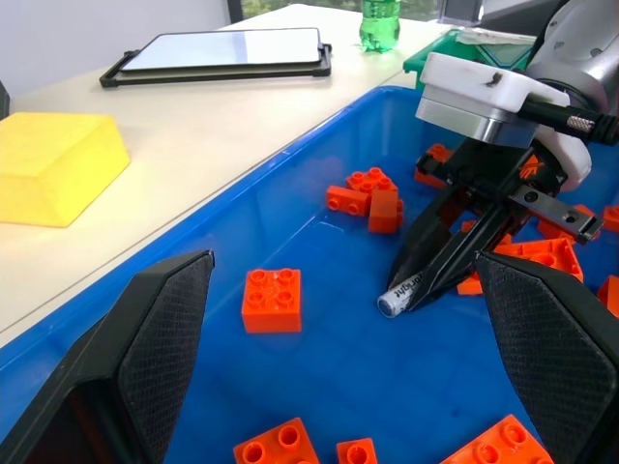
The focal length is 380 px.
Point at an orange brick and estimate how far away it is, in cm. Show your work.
Location: (272, 300)
Edge pixels: (270, 270), (272, 331)
Size in pixels = √((272 - 270)² + (331 - 270)²) = 61 px
Physical size ≈ 3.4 cm
Depth = focal length × physical size / size in pixels = 380 × 3.4 / 61 = 21.2 cm
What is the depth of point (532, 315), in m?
0.076
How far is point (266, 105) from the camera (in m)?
0.445
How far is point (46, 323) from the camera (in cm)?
15.2
